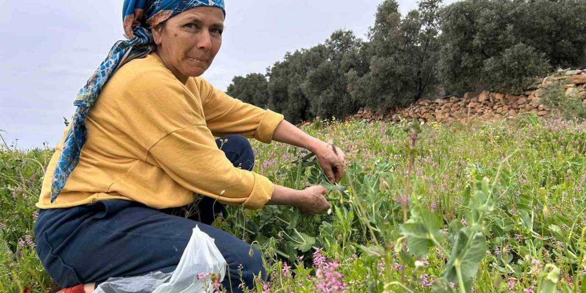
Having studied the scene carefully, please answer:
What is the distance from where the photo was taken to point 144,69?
6.01ft

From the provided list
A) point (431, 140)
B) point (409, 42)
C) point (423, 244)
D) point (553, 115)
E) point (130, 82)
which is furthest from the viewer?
point (409, 42)

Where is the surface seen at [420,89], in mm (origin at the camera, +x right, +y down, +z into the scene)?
(6807, -3054, 21016)

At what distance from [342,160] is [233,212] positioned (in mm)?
808

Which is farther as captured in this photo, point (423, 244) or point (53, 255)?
point (53, 255)

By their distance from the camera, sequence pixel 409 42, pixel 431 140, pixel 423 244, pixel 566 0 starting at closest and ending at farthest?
pixel 423 244 < pixel 431 140 < pixel 566 0 < pixel 409 42

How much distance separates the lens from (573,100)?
9.52m

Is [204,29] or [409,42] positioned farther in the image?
[409,42]

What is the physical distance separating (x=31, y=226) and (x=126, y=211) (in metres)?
1.56

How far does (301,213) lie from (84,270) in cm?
114

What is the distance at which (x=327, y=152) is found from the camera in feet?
8.16

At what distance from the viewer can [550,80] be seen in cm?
1272

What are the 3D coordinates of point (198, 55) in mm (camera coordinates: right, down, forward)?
(-492, -471, 2033)

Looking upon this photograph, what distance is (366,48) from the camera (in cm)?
2439

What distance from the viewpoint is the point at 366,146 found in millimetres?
5445

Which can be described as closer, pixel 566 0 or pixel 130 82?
pixel 130 82

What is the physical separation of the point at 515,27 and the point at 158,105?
17649mm

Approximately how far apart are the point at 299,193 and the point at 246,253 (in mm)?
436

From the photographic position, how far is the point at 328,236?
2033 mm

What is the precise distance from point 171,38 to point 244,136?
109 centimetres

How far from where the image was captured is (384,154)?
497 cm

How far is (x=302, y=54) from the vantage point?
97.6 ft

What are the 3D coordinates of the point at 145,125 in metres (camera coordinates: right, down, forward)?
(-0.68, -0.10, 1.80)
